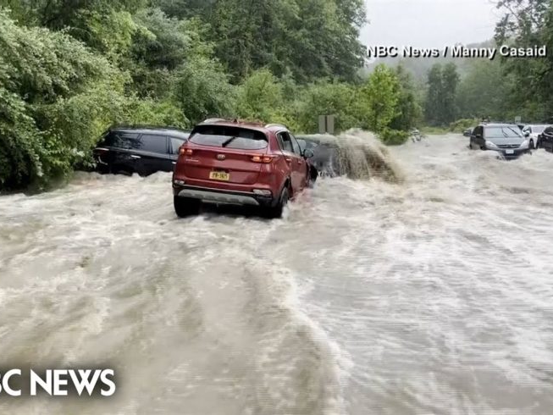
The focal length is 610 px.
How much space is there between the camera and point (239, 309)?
5.60 m

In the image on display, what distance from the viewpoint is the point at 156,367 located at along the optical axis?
429 cm

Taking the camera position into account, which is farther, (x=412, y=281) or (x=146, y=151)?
(x=146, y=151)

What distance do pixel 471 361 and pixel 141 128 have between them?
37.5 ft

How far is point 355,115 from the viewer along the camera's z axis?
3772 centimetres

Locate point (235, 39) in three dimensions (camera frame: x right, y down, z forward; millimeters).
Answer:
(-3204, -13229, 47599)

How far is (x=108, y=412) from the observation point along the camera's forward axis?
3.63m

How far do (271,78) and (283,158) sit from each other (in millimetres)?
24561

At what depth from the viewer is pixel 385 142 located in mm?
44464

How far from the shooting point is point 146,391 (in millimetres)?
3931

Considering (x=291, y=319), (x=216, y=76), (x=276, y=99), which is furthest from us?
(x=276, y=99)

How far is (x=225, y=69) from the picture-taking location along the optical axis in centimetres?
4305

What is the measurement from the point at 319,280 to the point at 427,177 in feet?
41.7

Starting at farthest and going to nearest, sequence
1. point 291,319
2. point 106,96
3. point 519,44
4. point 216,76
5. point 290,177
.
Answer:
point 519,44, point 216,76, point 106,96, point 290,177, point 291,319

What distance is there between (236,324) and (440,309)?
1939 mm

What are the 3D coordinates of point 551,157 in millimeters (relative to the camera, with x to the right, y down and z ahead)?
(10293, -1887, 23102)

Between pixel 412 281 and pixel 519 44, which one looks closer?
pixel 412 281

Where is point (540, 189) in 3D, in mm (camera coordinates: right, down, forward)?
(6533, -451, 15263)

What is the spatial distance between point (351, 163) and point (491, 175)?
4697mm

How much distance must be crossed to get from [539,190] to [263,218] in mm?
8096

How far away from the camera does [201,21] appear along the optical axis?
144 feet

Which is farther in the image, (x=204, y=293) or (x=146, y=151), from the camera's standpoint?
(x=146, y=151)

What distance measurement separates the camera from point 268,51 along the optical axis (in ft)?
166
